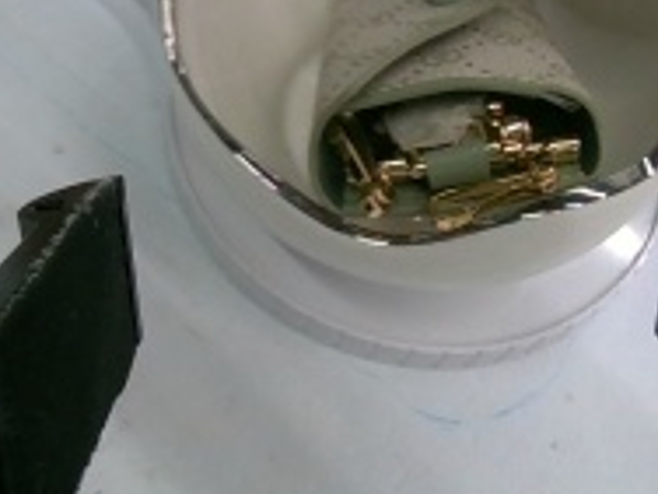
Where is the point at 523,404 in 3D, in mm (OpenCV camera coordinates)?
(58, 47, 225)

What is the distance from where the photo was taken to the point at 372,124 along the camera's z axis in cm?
16.1

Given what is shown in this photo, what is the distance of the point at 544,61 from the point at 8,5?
0.184m

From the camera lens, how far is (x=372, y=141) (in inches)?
6.30

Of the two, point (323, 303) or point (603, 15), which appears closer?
point (603, 15)

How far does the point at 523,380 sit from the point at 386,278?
0.261 feet

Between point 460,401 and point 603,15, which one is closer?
point 603,15

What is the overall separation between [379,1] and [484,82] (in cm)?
4.8

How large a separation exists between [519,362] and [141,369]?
0.366ft

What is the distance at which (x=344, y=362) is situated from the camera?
222 millimetres

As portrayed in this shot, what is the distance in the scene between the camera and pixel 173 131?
0.231 metres

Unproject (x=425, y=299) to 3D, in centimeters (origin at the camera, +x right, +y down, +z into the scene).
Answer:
(2.8, 1.5, 21.9)

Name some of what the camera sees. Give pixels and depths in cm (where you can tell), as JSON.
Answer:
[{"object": "gold chain", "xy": [505, 194]}, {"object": "bowl", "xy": [439, 54], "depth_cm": 16.0}]

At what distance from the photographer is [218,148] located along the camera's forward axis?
0.548 ft

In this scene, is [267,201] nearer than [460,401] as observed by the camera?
Yes

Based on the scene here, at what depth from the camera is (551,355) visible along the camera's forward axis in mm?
233

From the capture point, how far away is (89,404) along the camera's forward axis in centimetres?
9.4

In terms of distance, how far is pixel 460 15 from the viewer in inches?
6.50
